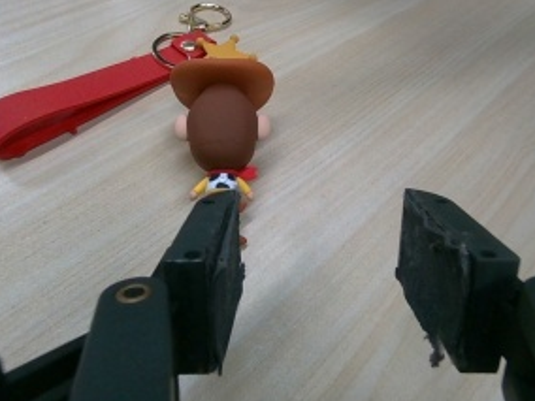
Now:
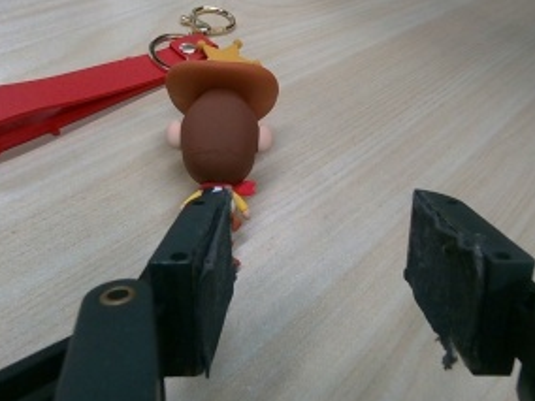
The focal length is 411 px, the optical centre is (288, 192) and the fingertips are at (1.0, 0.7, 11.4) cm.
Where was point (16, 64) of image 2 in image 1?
[31, 70]
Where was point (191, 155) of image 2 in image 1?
[197, 146]
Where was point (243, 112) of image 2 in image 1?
[243, 104]
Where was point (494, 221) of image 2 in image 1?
[479, 192]
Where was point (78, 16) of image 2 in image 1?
[83, 20]
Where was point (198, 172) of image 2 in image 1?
[205, 161]
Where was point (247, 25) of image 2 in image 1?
[243, 19]
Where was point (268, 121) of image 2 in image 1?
[266, 110]
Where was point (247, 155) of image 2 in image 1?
[248, 143]
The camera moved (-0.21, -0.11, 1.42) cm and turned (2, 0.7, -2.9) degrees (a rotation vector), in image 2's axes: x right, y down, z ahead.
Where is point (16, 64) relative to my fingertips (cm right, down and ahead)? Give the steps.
In image 1: (31, 70)
Lens distortion: small
Without the rotation = (31, 70) rotated by (-2, -0.7, 2.9) degrees = (33, 72)
Disparity in x = 33 - 16 = 17 px
Pixels from centre = 33 - 288 = -255 px
Depth = (focal length · move right - pixels from centre · move ahead) / disparity = (411 · (-0.21) - (-255) · 1.42) / 17 = (-86.31 - (-362.1)) / 17 = 275.79 / 17 = 16.2 cm
Right of the camera ≈ -10.9 cm
Down from the camera ≈ -5.1 cm
Offset = (right, down, depth) - fingertips = (-10.9, -5.1, 16.2) - (1.0, 0.7, 11.4) = (-11.9, -5.8, 4.8) cm
If I closed now, would that point be between the fingertips? no
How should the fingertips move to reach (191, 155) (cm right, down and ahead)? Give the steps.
In image 1: (197, 146)
Lens distortion: small
Without the rotation = (197, 146) rotated by (-2, -0.7, 2.9) degrees = (194, 156)
Disparity in x = 194 - 191 = 3 px, too small to triangulate
Depth ≈ 12.9 cm
Right of the camera = (x - centre x) · depth / focal length = (191 - 288) · 12.9 / 411 = -3.0 cm
Down from the camera = (y - centre y) · depth / focal length = (155 - 192) · 12.9 / 411 = -1.2 cm
Offset = (right, down, depth) - fingertips = (-3.0, -1.2, 12.9) - (1.0, 0.7, 11.4) = (-4.0, -1.9, 1.5) cm
If I closed now, would that point be between the fingertips? no
